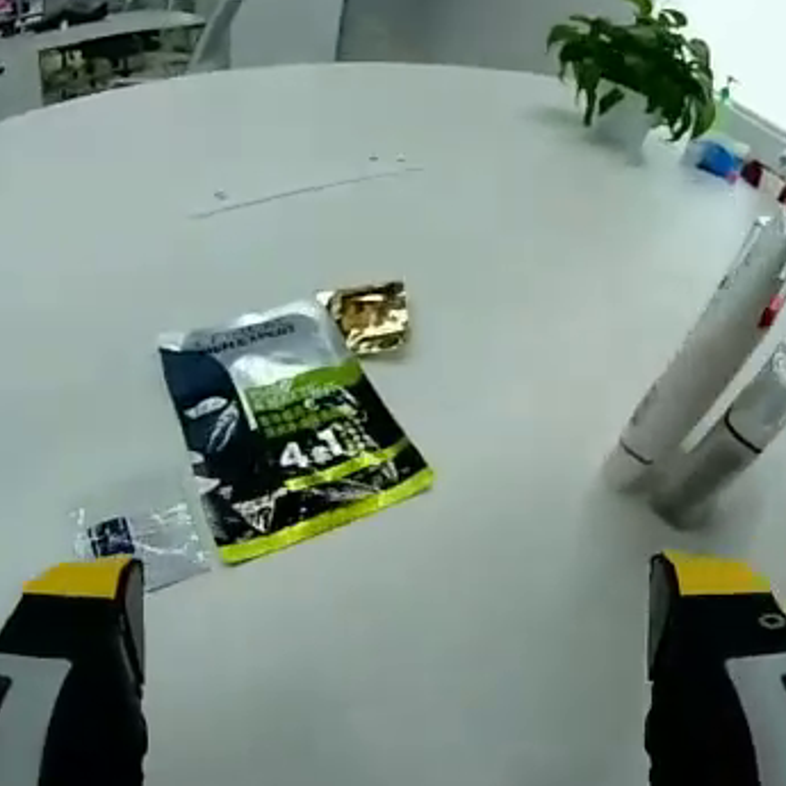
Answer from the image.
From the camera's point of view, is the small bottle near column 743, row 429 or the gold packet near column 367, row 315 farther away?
The gold packet
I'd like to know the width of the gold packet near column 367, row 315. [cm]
4.8 centimeters
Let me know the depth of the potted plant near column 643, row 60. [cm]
70.5 centimeters
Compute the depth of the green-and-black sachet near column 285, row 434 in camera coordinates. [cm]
25.8 centimeters
